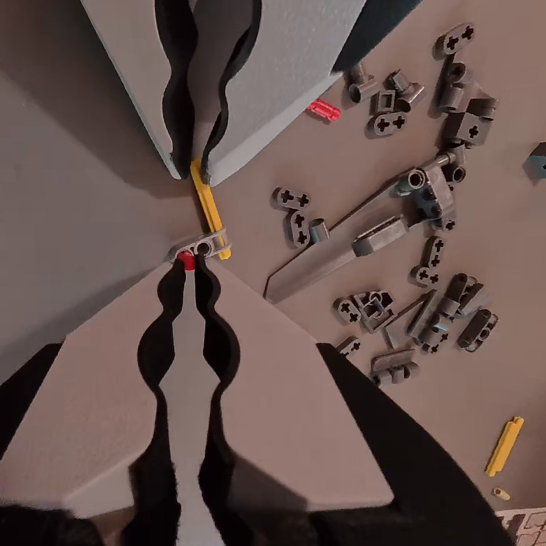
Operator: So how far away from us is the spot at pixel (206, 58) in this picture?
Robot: 148 millimetres
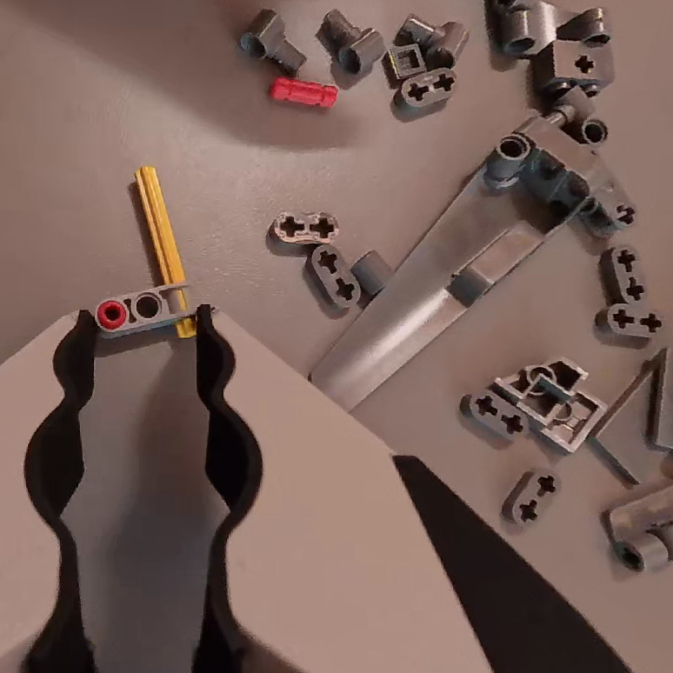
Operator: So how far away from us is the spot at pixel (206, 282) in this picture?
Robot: 160 millimetres
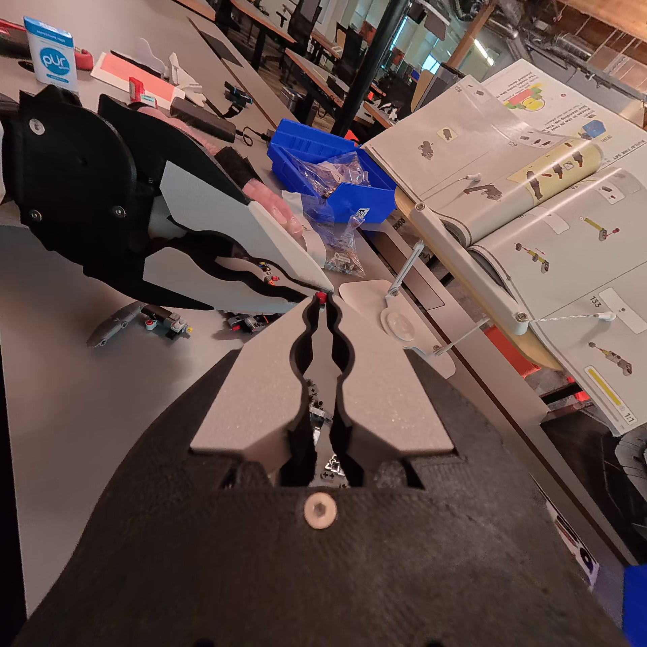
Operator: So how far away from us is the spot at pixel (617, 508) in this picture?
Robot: 438 millimetres
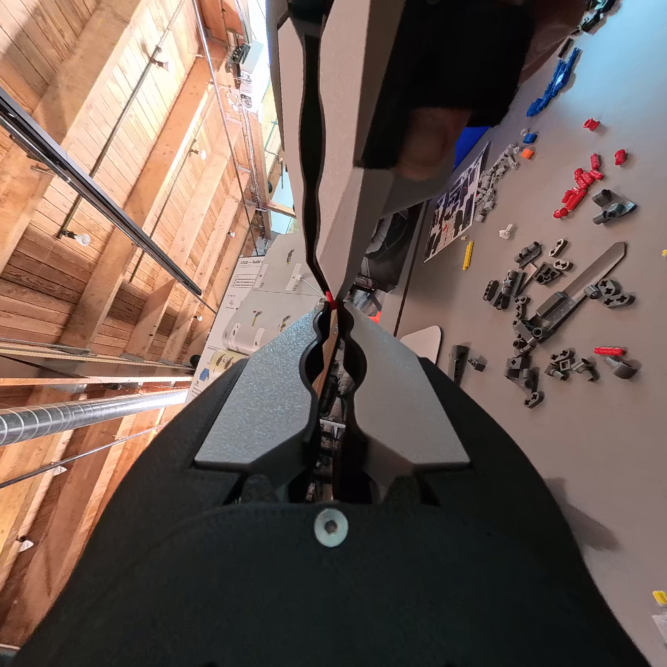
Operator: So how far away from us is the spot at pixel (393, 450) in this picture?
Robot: 66 millimetres
